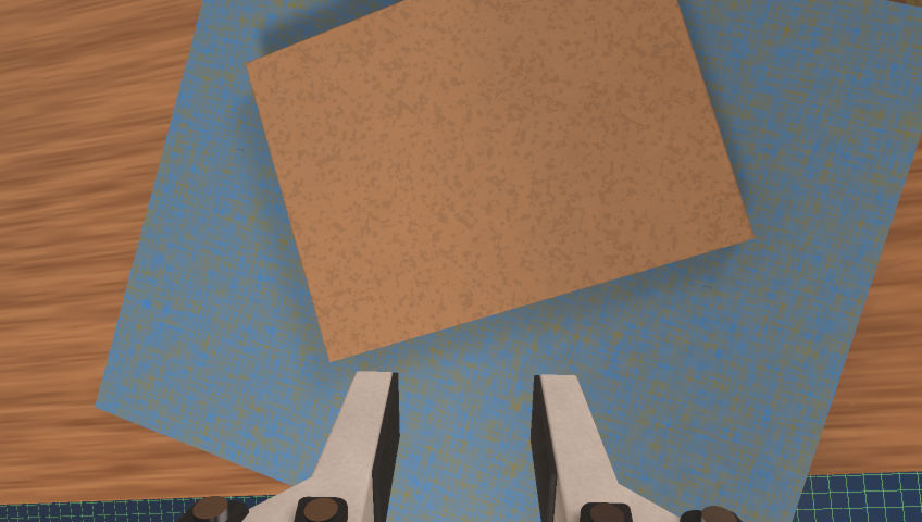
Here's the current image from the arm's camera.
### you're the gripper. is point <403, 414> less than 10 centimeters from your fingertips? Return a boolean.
false

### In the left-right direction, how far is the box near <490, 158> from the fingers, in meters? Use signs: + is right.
+0.01

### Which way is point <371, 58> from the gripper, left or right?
left

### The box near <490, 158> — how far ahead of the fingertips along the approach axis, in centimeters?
24

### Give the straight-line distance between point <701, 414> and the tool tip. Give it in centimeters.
26

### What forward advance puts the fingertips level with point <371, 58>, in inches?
11

